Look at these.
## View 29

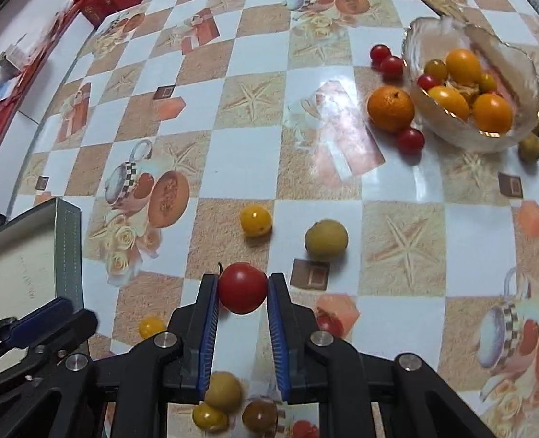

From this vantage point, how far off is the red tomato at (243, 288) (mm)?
Approx. 113 millimetres
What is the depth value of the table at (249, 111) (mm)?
Approx. 250 millimetres
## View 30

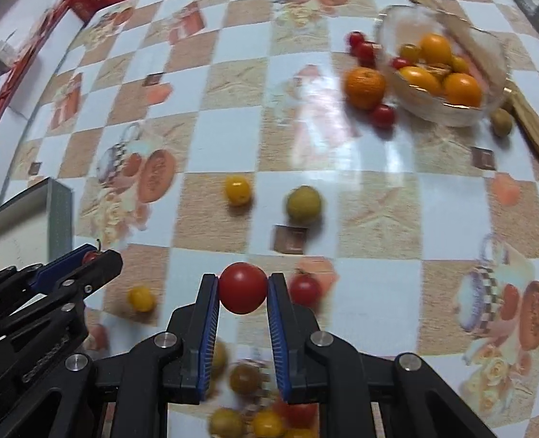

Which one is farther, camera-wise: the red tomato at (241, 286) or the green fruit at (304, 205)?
The green fruit
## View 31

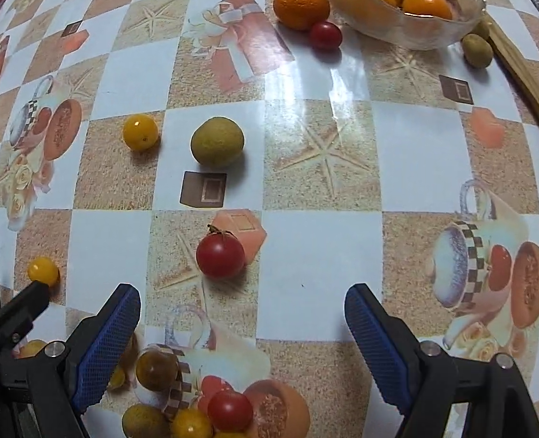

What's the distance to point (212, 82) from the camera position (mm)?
Approx. 170 millimetres
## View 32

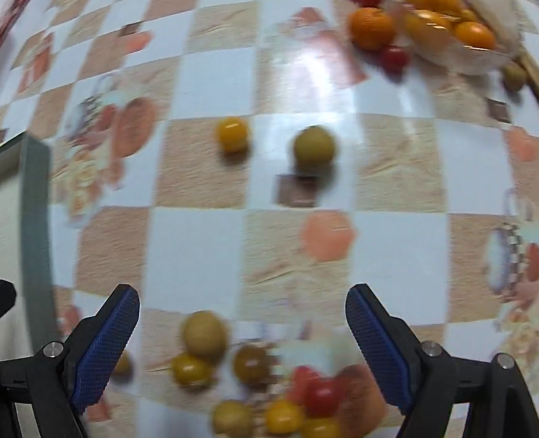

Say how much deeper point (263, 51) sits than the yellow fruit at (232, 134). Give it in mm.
Approx. 30 millimetres
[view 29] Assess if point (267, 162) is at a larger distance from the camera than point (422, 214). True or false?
True
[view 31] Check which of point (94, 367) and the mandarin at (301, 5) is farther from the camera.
The mandarin at (301, 5)
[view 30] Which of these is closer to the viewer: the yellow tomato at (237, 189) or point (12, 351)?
Point (12, 351)
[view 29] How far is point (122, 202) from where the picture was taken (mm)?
Approx. 255 millimetres
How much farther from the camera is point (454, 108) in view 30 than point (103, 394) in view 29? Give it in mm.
106 millimetres
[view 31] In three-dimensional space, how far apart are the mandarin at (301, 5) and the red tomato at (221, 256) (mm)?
Approx. 155 millimetres
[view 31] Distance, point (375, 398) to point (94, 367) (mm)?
Approx. 135 millimetres
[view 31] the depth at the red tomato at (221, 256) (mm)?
Approx. 132 millimetres
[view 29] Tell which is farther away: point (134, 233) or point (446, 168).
Point (134, 233)
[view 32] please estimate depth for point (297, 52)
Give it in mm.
Approx. 196 millimetres
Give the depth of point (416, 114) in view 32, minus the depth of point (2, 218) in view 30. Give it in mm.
-94 millimetres
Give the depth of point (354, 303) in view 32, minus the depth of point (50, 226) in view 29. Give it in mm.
-160 millimetres
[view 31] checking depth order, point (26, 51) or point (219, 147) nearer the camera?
Point (219, 147)
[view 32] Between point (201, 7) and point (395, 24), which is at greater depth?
Point (201, 7)
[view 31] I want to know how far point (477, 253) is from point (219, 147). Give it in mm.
Approx. 153 millimetres
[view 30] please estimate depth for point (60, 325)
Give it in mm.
Approx. 101 millimetres
